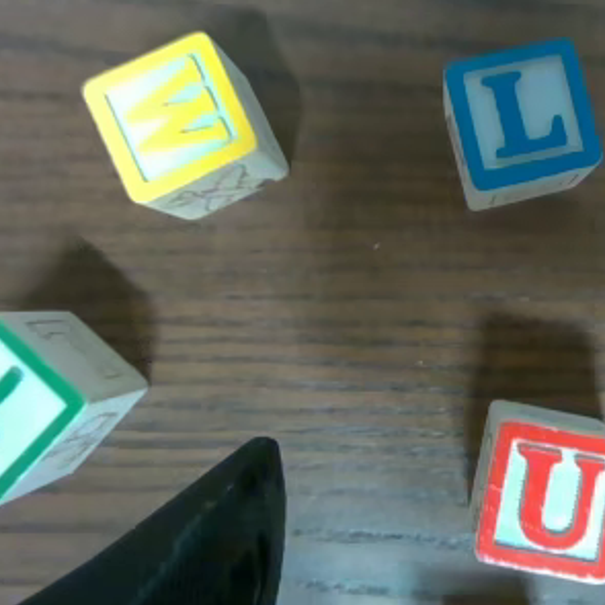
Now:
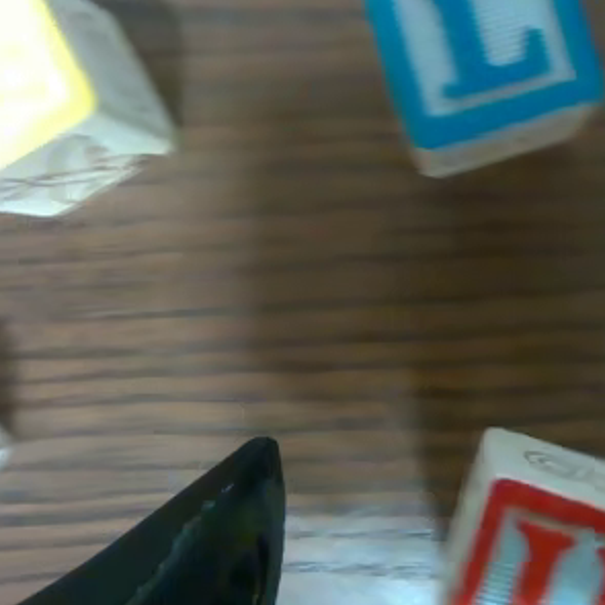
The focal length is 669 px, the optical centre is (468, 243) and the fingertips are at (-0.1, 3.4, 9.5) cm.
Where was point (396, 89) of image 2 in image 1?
[465, 149]
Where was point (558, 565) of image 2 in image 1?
[550, 473]
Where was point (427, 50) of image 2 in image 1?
[487, 125]
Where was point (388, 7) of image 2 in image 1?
[463, 95]
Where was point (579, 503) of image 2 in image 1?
[563, 433]
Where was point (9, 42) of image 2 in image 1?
[204, 100]
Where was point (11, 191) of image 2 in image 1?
[184, 200]
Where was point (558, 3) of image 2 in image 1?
[575, 99]
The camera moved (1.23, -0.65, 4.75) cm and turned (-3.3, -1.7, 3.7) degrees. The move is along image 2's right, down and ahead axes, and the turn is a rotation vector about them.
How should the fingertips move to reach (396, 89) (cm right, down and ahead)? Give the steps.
In image 1: (465, 149)
Lens distortion: small
Without the rotation = (465, 149) rotated by (3.3, 1.7, -3.7) degrees = (478, 109)
Parallax in x = 478 − 396 = 82 px
Pixels from centre = 478 − 468 = 10 px
Depth = (focal length × move right − pixels from centre × move ahead) / parallax = (669 × 1.23 − 10 × 4.75) / 82 = (822.87 − 47.5) / 82 = 775.37 / 82 = 9.5 cm
Right of the camera = (x − centre x) × depth / focal length = (396 − 468) × 9.5 / 669 = -1.0 cm
Down from the camera = (y − centre y) × depth / focal length = (89 − 243) × 9.5 / 669 = -2.2 cm
Offset = (right, down, depth) − fingertips = (-1.0, -2.2, 9.5) − (-0.1, 3.4, 9.5) = (-0.9, -5.6, 0.0) cm
Would the fingertips close on that exact spot? no
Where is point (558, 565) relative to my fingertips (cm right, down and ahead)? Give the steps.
In image 1: (550, 473)
Lens distortion: small
Without the rotation = (550, 473) rotated by (3.3, 1.7, -3.7) degrees = (582, 425)
Parallax in y = 425 − 565 = -140 px
Pixels from centre = 425 − 243 = 182 px
Depth = (focal length × move down − pixels from centre × move ahead) / parallax = (669 × (-0.65) − 182 × 4.75) / (-140) = (-434.85 − 864.5) / (-140) = -1299.35 / (-140) = 9.3 cm
Right of the camera = (x − centre x) × depth / focal length = (558 − 468) × 9.3 / 669 = 1.3 cm
Down from the camera = (y − centre y) × depth / focal length = (565 − 243) × 9.3 / 669 = 4.5 cm
Offset = (right, down, depth) − fingertips = (1.3, 4.5, 9.3) − (-0.1, 3.4, 9.5) = (1.4, 1.1, -0.2) cm
Would the fingertips close on that exact spot? yes
